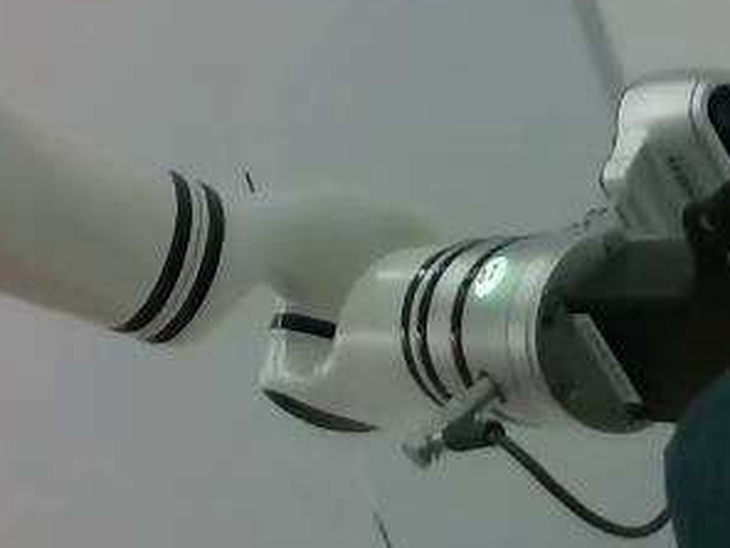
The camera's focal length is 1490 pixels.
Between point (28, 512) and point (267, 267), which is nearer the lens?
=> Point (267, 267).
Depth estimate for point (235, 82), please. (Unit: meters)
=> Roughly 1.41 meters.
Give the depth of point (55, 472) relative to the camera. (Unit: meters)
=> Roughly 1.48 meters.
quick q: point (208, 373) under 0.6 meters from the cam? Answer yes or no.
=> No.
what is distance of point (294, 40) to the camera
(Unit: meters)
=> Roughly 1.41 meters.
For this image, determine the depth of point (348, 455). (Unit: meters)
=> Roughly 1.46 meters.
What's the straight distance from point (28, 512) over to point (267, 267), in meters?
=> Roughly 1.02 meters.
